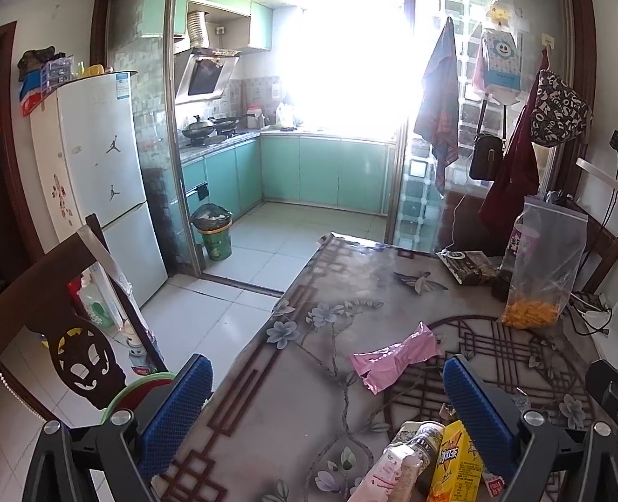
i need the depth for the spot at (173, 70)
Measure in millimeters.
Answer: 1251mm
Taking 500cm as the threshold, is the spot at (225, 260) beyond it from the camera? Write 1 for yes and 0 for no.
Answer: 0
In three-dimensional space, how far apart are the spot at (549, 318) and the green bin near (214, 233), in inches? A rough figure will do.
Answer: 77in
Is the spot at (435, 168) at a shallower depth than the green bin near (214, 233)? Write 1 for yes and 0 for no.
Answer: 1
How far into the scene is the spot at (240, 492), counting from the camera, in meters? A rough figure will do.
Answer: 0.25m
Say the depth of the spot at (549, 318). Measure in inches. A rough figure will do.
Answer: 17in
